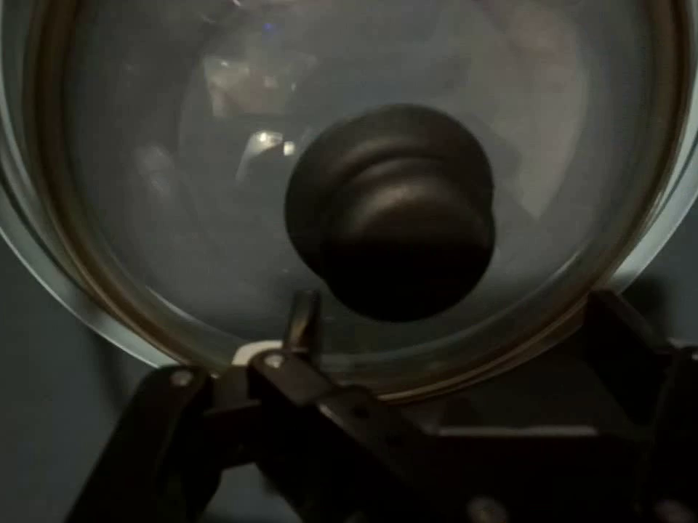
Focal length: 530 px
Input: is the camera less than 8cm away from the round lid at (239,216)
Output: Nope
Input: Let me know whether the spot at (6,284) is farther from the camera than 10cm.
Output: Yep
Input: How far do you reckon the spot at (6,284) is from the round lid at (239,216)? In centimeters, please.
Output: Best guess: 7.5cm.
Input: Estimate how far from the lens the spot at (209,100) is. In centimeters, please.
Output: Around 14.3cm.
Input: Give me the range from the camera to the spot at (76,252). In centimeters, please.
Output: About 14.8cm.
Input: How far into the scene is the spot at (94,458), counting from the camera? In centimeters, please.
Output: The spot at (94,458) sits about 19.6cm away.
